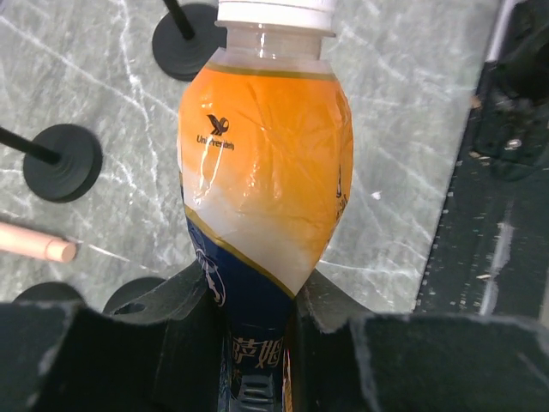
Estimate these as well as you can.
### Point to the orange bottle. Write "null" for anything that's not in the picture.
<266, 163>

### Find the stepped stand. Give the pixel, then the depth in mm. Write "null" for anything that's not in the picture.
null

